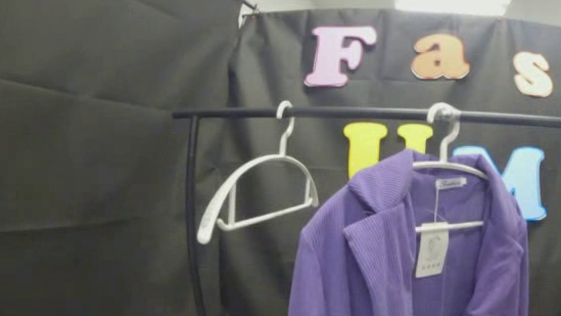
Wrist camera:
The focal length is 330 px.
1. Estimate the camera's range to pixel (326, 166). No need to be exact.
About 1228 millimeters.
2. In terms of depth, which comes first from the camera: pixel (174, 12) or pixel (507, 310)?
Pixel (507, 310).
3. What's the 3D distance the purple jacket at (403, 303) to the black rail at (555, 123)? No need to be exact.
About 365 millimeters.
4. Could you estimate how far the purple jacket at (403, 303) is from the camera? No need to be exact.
About 344 millimeters.
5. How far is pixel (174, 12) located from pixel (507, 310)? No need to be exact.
About 1426 millimeters.
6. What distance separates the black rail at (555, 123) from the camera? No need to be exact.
About 341 millimeters.
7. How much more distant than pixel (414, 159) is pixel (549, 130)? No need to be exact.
About 510 millimeters.
